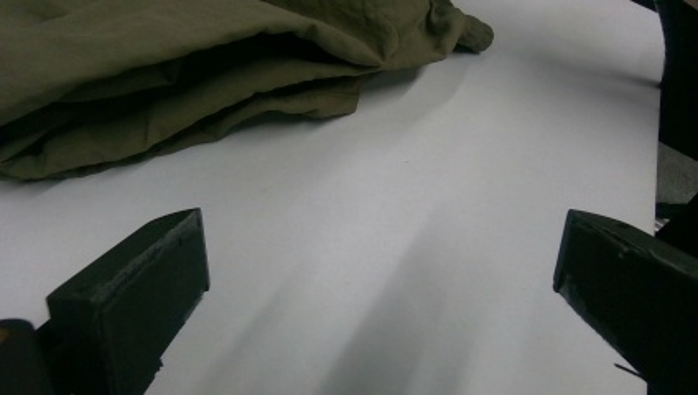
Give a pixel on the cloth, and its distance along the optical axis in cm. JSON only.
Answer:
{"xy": [204, 74], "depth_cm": 17.3}

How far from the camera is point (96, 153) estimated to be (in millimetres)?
145

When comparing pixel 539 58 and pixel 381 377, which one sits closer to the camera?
pixel 381 377

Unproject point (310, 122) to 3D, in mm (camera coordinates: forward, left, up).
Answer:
(183, 19, 38)

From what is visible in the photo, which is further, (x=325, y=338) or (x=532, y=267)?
(x=532, y=267)

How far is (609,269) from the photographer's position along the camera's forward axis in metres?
0.070

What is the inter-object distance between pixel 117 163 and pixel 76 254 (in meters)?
0.041

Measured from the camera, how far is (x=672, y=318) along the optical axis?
60mm

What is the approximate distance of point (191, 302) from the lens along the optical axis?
7.5 centimetres

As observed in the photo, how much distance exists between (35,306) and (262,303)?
68 millimetres

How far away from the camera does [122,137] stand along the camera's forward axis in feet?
0.502

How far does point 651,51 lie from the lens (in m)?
0.333

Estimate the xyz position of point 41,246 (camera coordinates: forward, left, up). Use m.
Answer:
(0.122, 0.105, -0.017)

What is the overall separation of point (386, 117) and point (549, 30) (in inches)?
8.58

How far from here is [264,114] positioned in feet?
0.589

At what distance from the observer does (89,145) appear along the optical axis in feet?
0.482

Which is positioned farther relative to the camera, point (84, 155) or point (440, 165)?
point (440, 165)

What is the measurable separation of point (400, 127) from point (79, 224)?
0.151 meters
